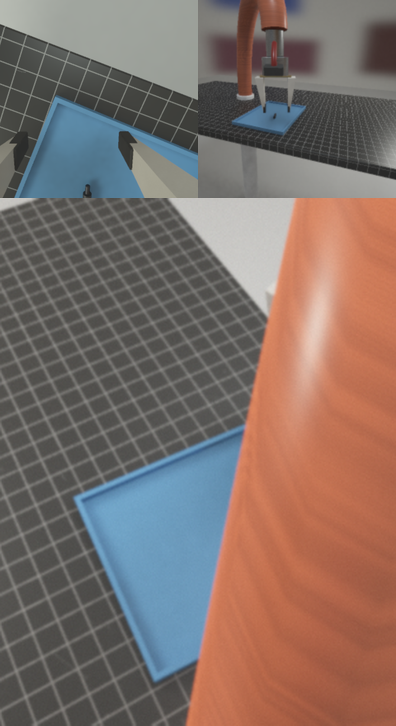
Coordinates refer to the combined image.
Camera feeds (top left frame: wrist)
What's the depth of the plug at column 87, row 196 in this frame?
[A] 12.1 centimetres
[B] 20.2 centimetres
[B]
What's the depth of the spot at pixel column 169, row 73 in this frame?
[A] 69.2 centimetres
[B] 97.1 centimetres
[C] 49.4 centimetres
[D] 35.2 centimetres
[B]
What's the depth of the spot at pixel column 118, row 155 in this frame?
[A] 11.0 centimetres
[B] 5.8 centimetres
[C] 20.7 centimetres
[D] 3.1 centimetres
[C]
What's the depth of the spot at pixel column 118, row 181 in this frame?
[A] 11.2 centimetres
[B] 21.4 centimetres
[B]
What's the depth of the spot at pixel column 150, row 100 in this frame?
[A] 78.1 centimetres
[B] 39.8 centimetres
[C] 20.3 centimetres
[C]
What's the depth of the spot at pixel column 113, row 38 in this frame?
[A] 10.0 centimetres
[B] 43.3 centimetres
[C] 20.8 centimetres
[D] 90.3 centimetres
[D]
